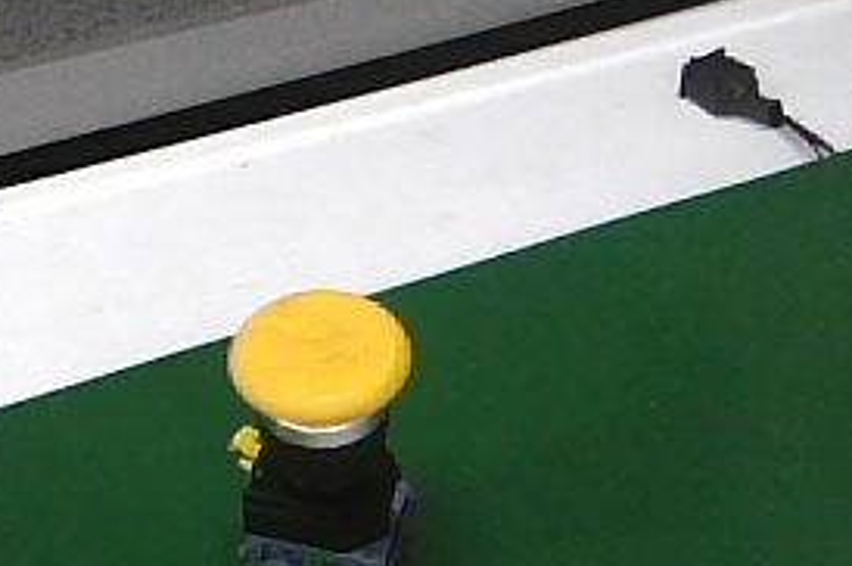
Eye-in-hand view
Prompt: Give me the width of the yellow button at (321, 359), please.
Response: roughly 37 mm

